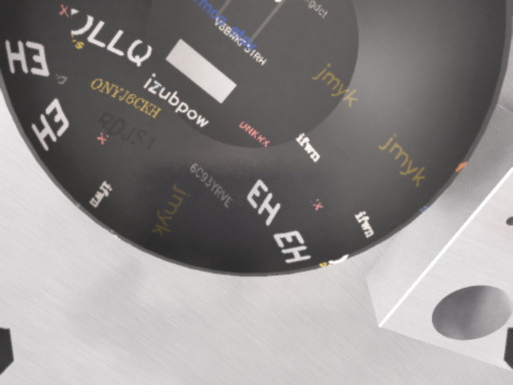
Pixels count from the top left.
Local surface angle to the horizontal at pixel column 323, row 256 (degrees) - 80°
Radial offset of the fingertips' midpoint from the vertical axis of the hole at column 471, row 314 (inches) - 5 inches
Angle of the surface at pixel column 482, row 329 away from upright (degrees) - 0°
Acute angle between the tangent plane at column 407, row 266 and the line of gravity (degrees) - 0°
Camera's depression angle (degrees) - 58°
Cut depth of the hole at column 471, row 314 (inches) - 1 inch
